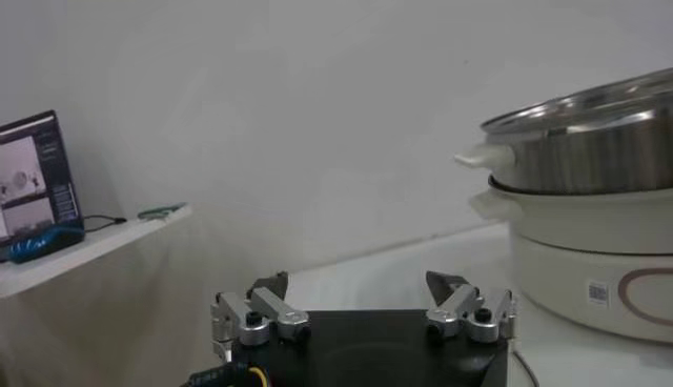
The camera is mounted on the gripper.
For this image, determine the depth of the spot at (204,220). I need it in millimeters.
I'd estimate 782 mm.
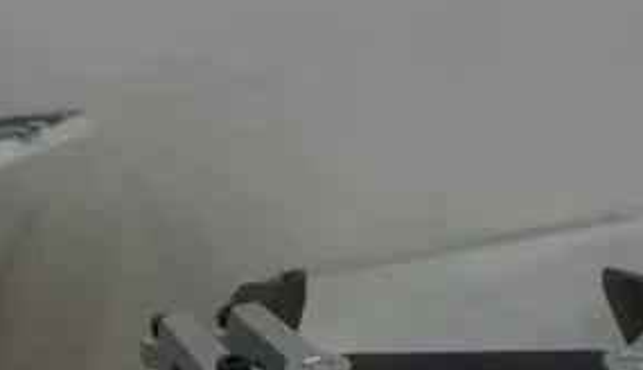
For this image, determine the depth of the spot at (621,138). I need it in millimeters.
I'd estimate 672 mm.
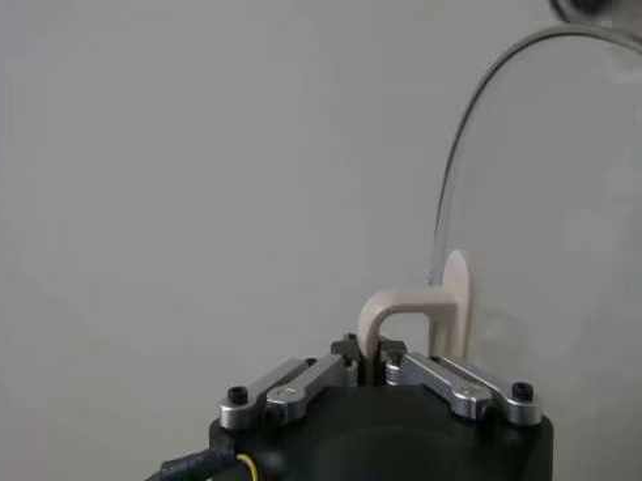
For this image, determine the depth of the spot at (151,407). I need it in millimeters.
I'd estimate 734 mm.
